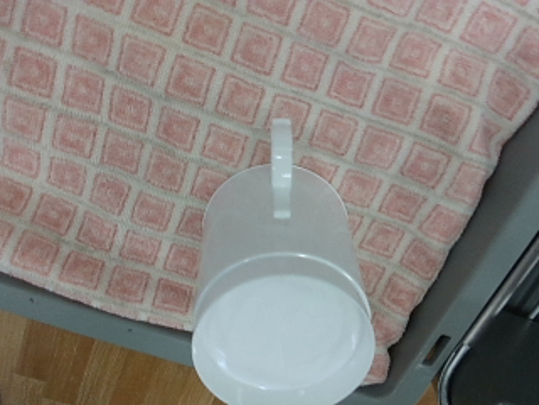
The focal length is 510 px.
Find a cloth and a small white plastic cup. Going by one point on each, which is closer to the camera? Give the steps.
Cloth: at (138, 102), depth ≈ 22.8 cm
Small white plastic cup: at (283, 334), depth ≈ 18.8 cm
Compare the depths: 18.8 < 22.8
Closer to the camera: small white plastic cup
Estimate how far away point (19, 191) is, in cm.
24.9
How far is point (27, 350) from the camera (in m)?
0.41
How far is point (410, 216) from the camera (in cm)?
24.9
